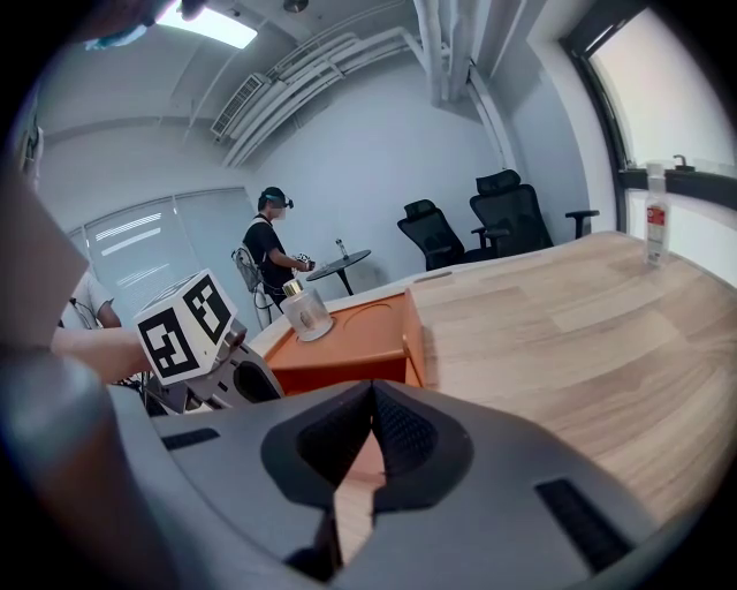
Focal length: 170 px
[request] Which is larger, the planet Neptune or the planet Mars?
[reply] Neptune is much larger than Mars.
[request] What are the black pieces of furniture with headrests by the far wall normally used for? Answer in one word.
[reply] Sitting
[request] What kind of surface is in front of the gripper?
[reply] It is a light wood-grain tabletop.
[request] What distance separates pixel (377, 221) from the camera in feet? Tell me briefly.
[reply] That's 6.4 ft.
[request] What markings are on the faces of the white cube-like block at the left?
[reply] Black and white square marker patterns
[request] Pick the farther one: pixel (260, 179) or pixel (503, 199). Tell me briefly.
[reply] Pixel (260, 179) is further.
